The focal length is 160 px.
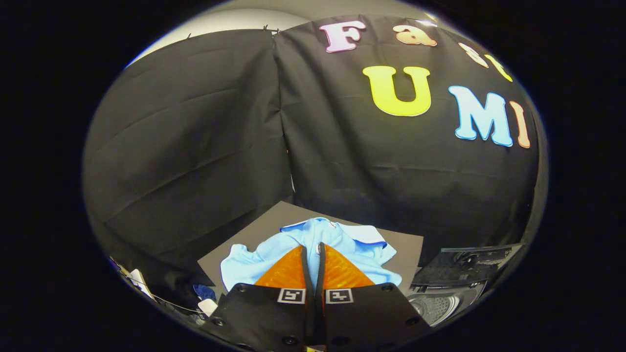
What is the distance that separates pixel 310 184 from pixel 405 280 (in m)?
0.851

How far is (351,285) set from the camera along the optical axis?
0.244ft

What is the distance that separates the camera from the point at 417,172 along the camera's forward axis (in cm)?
68.9

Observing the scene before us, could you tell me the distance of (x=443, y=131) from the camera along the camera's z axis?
0.536 metres

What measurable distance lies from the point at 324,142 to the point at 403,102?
491 millimetres

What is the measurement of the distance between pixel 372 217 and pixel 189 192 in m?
1.020

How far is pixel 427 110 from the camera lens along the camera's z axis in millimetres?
540

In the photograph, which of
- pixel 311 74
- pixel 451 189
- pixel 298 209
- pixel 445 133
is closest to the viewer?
pixel 298 209

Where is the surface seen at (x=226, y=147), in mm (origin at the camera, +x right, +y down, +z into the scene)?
(-433, -195, 658)

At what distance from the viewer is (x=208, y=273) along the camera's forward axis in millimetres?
207

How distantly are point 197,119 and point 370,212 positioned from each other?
1091 mm

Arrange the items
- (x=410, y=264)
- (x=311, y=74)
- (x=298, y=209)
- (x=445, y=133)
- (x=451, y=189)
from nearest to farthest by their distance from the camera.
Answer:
(x=410, y=264), (x=298, y=209), (x=445, y=133), (x=451, y=189), (x=311, y=74)

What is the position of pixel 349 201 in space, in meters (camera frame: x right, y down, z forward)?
(0.200, 0.131, 0.964)

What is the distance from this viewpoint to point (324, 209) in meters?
1.062

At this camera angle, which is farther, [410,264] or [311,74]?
[311,74]

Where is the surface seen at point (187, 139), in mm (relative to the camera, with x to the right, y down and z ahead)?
(-564, -217, 501)

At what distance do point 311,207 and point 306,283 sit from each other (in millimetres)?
1015

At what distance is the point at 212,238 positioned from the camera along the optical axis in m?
0.674

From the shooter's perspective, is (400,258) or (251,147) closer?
(400,258)

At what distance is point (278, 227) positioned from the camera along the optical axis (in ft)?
1.129

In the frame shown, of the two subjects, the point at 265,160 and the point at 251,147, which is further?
the point at 265,160

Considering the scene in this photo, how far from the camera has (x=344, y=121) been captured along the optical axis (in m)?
0.770

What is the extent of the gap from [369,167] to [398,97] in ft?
1.486
